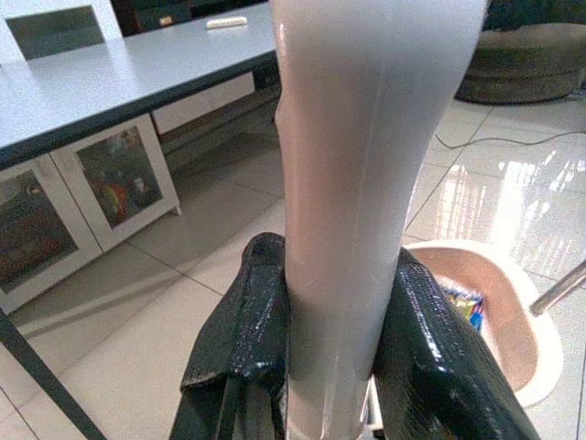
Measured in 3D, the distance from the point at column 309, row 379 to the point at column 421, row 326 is 0.031 meters.
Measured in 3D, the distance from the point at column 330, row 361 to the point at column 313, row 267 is 0.024 meters.
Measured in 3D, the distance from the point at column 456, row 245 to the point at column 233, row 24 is 0.832 meters.
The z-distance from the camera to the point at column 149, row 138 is 1.216 meters.
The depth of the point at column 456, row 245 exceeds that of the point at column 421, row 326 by 0.449 meters.
